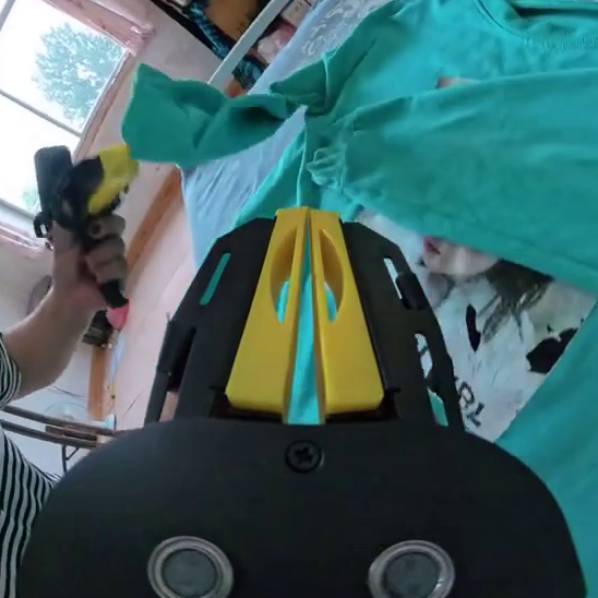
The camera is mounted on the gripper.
Compared with pixel (144, 391), is pixel (542, 418) farther from the camera? (Y/N)
=> N
From where this photo was taken, how far away is pixel (139, 277)?
=> 2.87 m
Find out if pixel (118, 96) is farther than 4.5 m from the camera
(Y/N)
=> N
